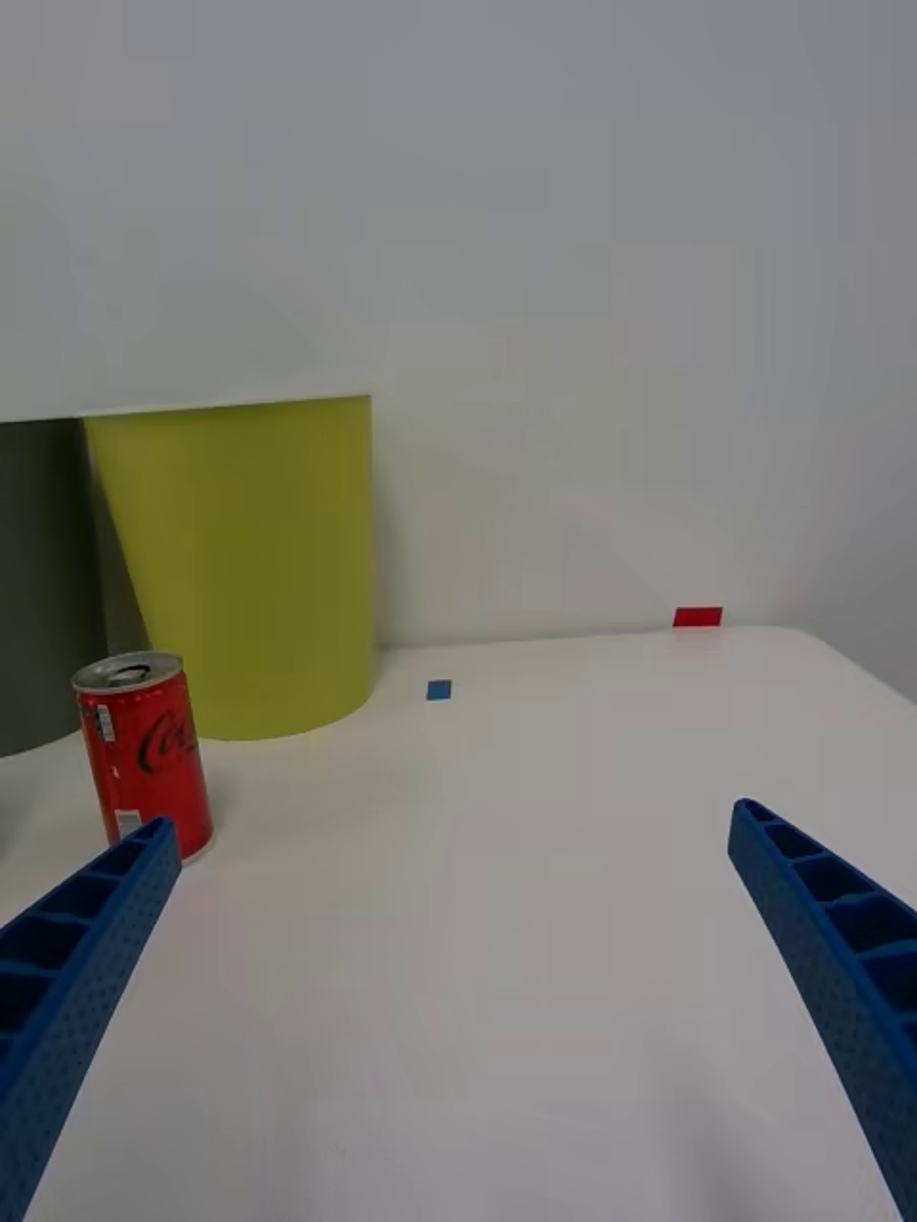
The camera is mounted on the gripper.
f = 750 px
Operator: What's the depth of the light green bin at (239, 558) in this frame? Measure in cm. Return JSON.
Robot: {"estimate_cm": 48.2}
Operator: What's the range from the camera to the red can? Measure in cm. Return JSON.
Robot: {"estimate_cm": 36.2}
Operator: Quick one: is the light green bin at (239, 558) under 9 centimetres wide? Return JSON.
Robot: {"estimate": false}
